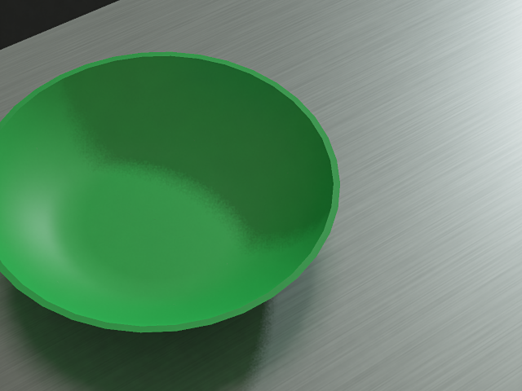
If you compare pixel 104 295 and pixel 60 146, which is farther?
pixel 60 146

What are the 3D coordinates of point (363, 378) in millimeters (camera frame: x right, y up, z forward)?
(43, -78, 470)

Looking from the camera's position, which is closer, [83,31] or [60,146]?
[60,146]

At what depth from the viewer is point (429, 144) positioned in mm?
557

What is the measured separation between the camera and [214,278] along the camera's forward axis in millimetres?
496

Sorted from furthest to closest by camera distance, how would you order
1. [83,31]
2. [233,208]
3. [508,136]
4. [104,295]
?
[83,31], [508,136], [233,208], [104,295]

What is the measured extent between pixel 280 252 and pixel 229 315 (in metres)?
0.055

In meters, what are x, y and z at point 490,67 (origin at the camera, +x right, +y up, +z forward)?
(0.123, 0.069, 0.594)

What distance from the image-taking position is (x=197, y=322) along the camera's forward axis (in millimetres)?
447

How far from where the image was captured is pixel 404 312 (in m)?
0.492

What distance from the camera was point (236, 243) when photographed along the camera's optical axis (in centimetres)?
50.9

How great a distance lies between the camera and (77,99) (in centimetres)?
53.9

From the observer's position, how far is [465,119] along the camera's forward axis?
1.867ft

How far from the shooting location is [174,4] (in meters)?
0.620

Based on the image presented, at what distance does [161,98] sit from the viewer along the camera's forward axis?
0.549 m

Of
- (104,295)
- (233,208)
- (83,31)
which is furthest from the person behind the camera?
(83,31)

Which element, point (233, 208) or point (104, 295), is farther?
point (233, 208)

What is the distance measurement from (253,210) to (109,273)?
0.074 metres

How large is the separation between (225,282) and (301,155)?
73 mm

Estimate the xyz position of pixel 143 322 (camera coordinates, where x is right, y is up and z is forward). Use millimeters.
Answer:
(-49, -53, 463)

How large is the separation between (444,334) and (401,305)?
2.3cm

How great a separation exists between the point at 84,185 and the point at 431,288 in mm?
171

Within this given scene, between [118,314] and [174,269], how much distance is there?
1.56 inches
